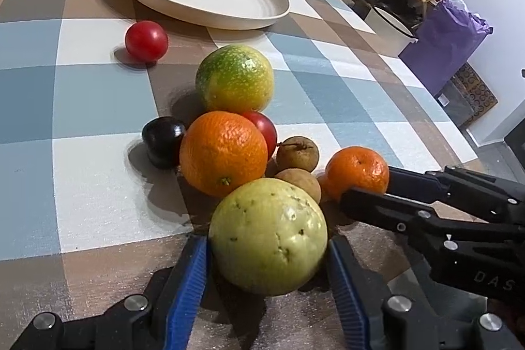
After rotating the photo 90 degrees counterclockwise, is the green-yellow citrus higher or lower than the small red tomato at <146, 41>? higher
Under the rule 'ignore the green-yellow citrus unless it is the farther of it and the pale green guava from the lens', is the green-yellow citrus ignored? no
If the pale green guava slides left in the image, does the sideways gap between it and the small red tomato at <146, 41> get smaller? yes
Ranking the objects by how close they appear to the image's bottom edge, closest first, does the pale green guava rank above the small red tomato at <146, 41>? yes
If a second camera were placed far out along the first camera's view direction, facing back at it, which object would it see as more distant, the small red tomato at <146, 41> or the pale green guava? the pale green guava
